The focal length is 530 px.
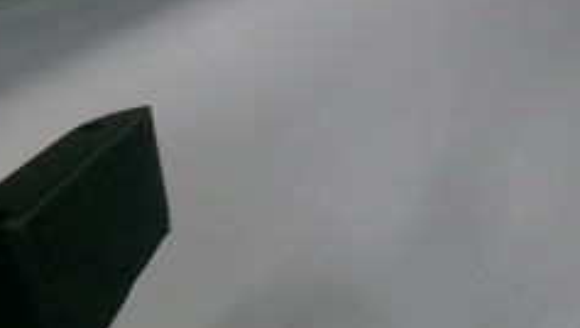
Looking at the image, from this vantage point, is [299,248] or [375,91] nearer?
[299,248]

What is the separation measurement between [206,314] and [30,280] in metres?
0.073

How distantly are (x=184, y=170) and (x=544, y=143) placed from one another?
11.4 cm

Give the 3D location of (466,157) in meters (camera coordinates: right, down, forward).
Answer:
(0.056, -0.002, 0.163)

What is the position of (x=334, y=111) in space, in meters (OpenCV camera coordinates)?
(0.015, -0.017, 0.174)

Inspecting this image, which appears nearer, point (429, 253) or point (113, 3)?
point (429, 253)

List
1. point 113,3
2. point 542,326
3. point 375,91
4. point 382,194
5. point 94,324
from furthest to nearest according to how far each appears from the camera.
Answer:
point 113,3 → point 375,91 → point 382,194 → point 542,326 → point 94,324

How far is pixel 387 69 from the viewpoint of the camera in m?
0.184

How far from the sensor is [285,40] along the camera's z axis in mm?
191

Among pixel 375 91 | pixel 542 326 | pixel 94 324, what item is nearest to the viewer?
pixel 94 324

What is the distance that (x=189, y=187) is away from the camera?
158 millimetres

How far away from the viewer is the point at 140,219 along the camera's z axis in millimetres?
95

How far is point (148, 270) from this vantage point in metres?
0.144

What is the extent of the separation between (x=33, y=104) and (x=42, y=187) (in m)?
0.114

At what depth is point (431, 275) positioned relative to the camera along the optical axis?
5.59 inches

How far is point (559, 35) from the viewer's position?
194 millimetres

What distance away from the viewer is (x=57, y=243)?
74mm

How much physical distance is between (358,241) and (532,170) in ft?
0.202

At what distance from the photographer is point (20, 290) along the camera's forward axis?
6.9 cm

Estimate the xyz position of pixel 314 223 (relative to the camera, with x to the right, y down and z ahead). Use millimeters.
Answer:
(7, 17, 151)

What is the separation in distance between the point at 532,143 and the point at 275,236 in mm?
89

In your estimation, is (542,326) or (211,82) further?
(211,82)
